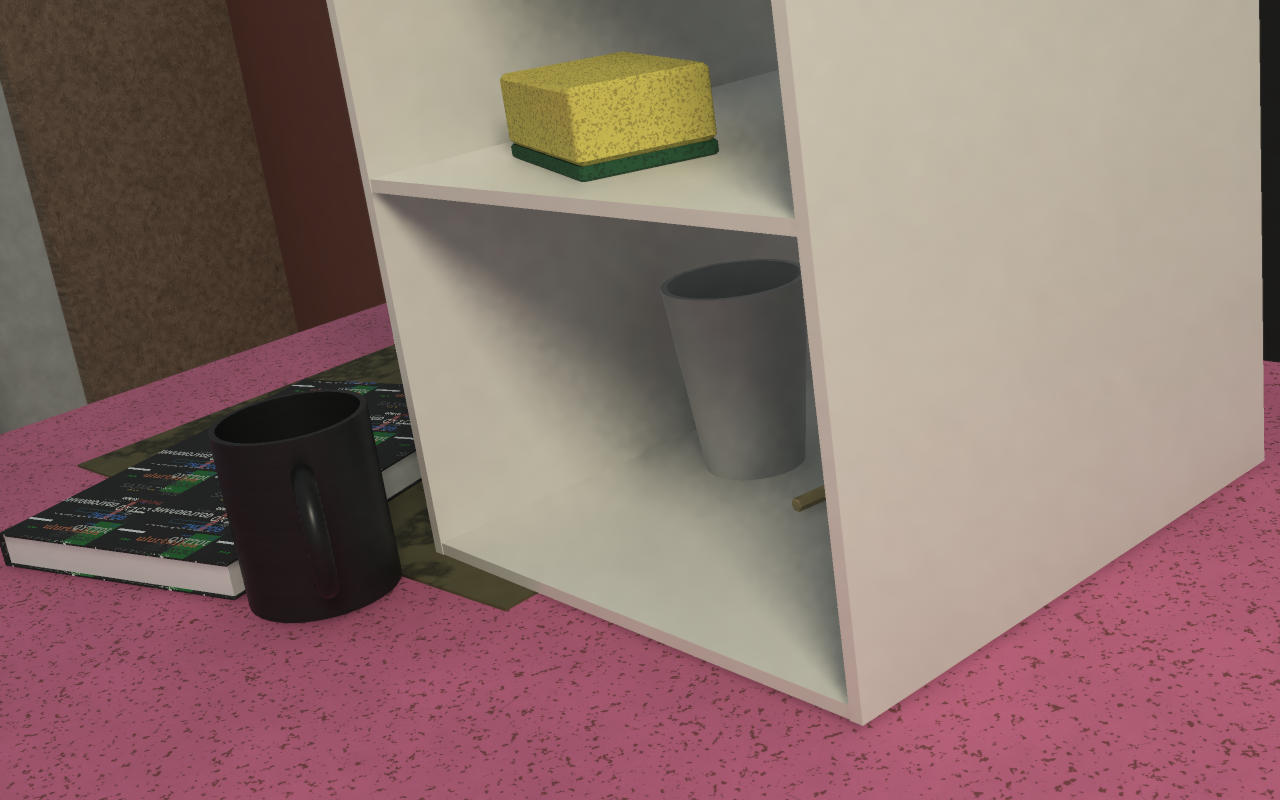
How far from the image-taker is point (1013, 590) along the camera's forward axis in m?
0.588

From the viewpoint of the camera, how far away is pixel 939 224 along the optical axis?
0.525m

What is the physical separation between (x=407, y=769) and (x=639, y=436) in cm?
28.4

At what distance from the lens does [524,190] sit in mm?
599

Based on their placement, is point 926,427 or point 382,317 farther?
point 382,317

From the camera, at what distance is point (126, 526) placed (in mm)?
777

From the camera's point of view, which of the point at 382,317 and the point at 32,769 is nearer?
the point at 32,769

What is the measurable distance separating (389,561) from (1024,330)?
0.999 feet

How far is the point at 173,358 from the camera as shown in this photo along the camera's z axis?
2676 mm

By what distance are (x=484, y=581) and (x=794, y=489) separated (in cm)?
15.3

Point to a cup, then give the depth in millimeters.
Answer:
(743, 363), 726 millimeters

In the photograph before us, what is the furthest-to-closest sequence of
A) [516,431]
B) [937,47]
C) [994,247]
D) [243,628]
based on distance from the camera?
1. [516,431]
2. [243,628]
3. [994,247]
4. [937,47]

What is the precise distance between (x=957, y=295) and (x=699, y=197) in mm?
96

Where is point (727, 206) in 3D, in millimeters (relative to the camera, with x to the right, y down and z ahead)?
(29, -65, 519)

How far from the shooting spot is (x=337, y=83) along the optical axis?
8.148 ft

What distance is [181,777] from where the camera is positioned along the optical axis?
0.575m

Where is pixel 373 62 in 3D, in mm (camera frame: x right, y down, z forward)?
(-115, -146, 669)

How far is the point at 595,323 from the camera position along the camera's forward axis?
773 millimetres
